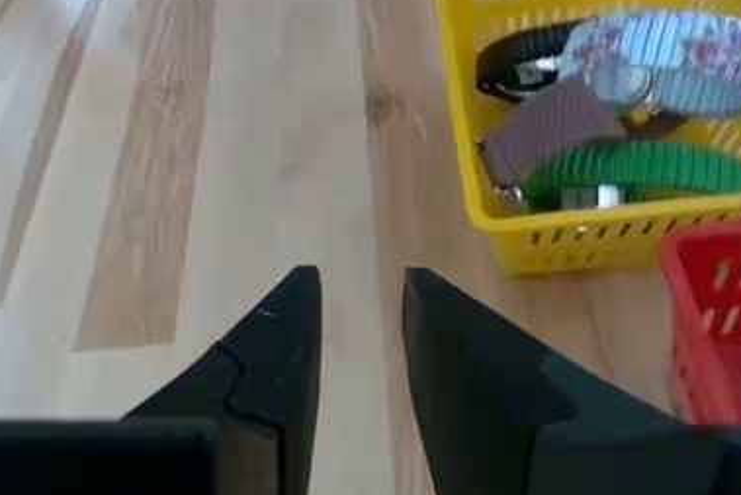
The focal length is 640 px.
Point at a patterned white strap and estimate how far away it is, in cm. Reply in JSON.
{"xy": [673, 61], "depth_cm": 20.1}
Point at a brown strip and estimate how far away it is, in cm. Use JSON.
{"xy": [137, 269], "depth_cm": 29.2}
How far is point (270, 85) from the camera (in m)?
0.347
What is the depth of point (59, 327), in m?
0.282
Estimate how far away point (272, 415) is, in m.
0.060
